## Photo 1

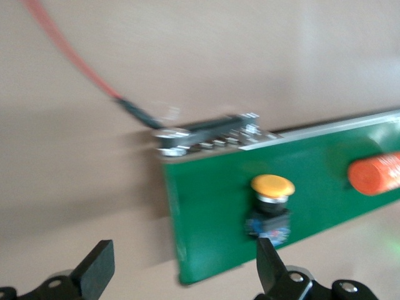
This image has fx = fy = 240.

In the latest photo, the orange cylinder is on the right.
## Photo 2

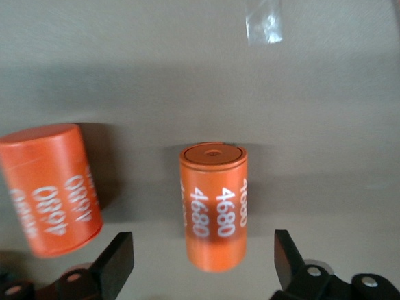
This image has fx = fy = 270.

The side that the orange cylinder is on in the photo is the left.
